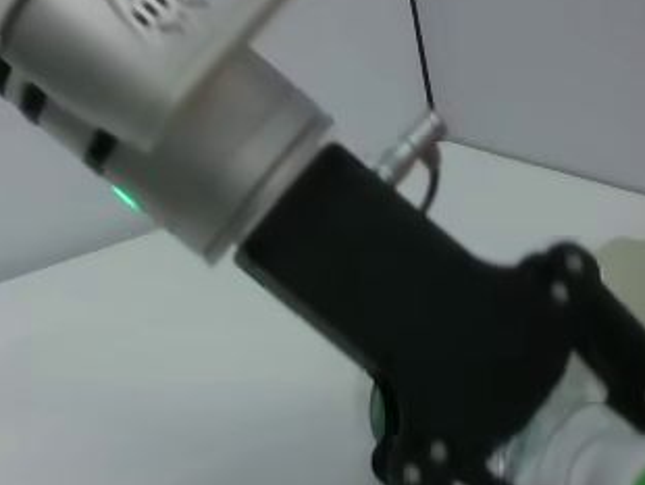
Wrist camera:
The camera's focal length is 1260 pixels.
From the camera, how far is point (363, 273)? approximately 36.6 cm
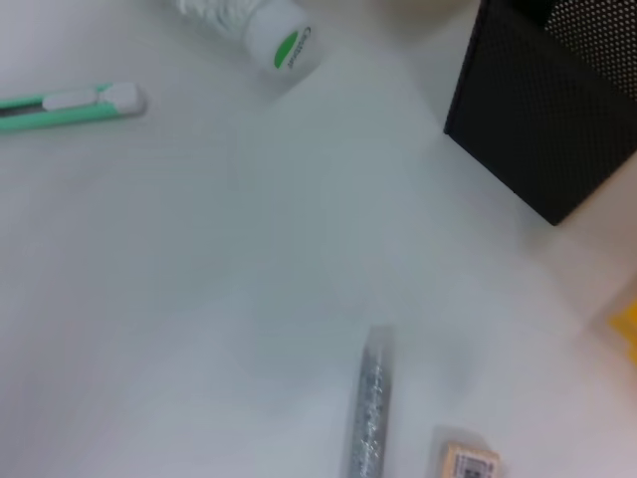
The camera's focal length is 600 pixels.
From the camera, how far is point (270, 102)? approximately 31.3 cm
